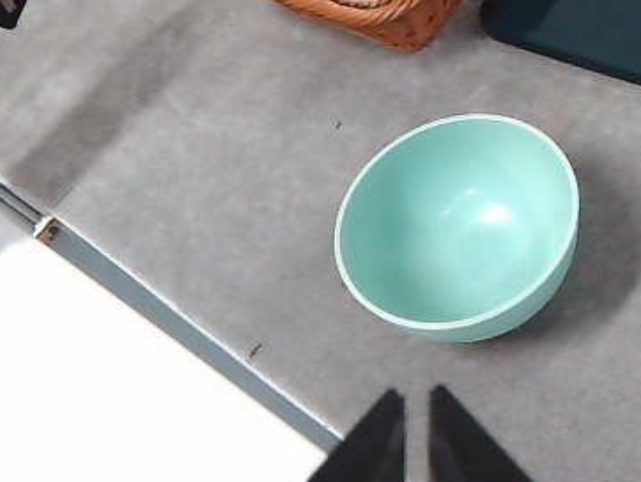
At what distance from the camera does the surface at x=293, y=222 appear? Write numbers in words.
Forty-nine centimetres.
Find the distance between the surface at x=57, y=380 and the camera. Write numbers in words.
Fifty centimetres.
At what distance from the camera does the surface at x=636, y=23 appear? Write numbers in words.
Forty-five centimetres.
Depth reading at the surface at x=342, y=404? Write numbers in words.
Forty-one centimetres.
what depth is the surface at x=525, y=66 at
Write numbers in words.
Forty-seven centimetres.
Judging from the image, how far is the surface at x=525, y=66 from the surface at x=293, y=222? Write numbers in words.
Seventeen centimetres.
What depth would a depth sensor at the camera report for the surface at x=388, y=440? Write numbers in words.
Ten centimetres.
